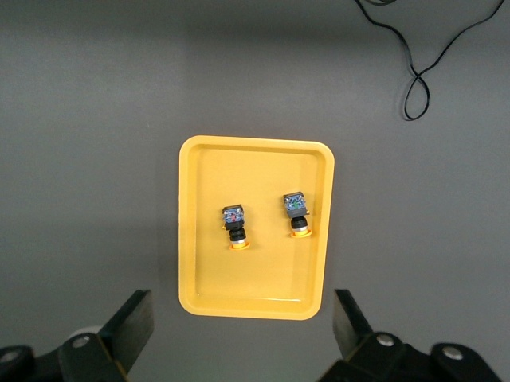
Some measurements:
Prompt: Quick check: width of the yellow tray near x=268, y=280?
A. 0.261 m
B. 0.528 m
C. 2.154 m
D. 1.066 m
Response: A

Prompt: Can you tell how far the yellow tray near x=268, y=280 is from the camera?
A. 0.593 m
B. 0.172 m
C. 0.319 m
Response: A

